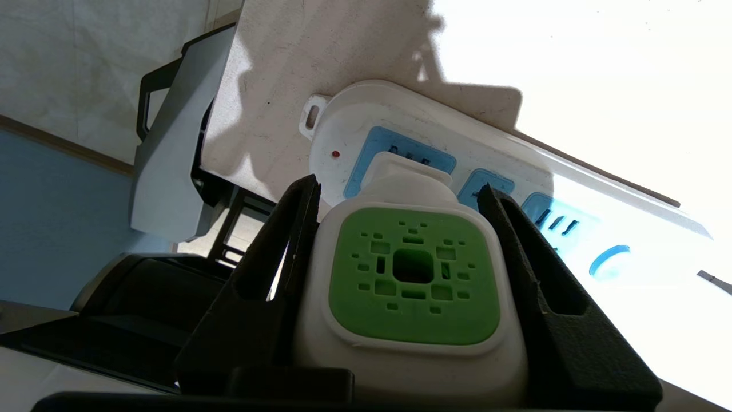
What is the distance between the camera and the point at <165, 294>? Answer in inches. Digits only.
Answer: 14.8
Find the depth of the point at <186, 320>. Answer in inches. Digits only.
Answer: 14.4
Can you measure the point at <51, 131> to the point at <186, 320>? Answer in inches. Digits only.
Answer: 41.7
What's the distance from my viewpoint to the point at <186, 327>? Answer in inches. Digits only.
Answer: 14.2
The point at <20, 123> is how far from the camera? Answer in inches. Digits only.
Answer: 41.9
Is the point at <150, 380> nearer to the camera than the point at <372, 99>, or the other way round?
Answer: point at <372, 99>
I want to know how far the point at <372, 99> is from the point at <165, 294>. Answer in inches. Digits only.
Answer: 13.5
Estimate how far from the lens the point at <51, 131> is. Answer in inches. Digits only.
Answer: 41.9
